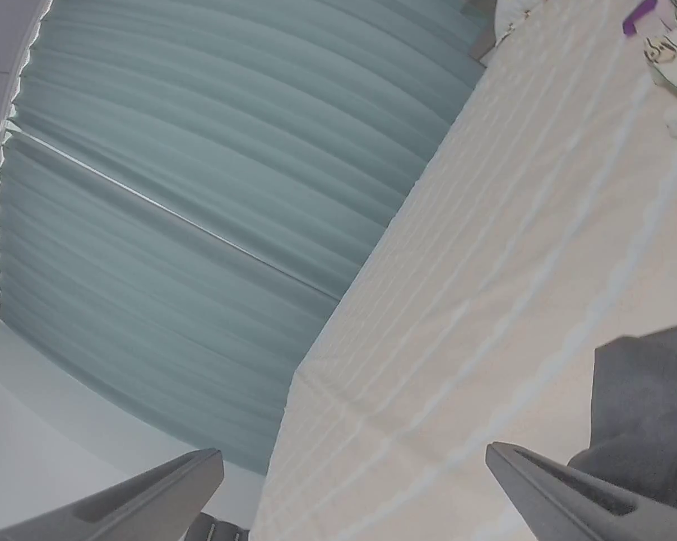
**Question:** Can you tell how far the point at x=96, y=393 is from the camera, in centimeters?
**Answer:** about 170.8 cm

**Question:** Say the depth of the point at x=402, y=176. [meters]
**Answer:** about 1.284 m

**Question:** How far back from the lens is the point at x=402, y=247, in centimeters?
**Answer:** about 71.3 cm

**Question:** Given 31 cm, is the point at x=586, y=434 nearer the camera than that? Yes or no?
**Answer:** yes

